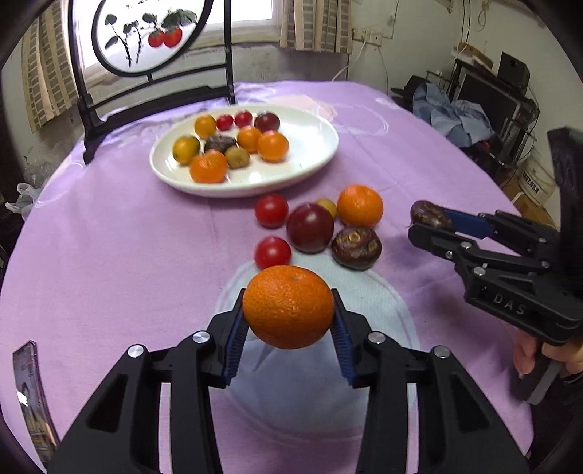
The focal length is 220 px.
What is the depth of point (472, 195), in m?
0.263
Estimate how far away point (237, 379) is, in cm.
13.0
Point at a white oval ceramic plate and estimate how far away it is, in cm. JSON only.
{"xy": [313, 145], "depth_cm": 29.7}
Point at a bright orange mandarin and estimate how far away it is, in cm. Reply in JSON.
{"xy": [360, 205], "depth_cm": 19.4}
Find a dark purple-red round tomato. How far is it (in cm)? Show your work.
Location: (310, 228)
Opposite edges: (307, 203), (314, 253)
Apparent size = sqrt((314 - 307)^2 + (253 - 203)^2) = 50 px
True size ≈ 4.3 cm
Depth = focal length * true size / apparent size = 220 * 4.3 / 50 = 18.9 cm
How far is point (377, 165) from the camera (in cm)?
29.1
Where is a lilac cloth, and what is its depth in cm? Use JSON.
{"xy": [109, 233], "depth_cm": 19.8}
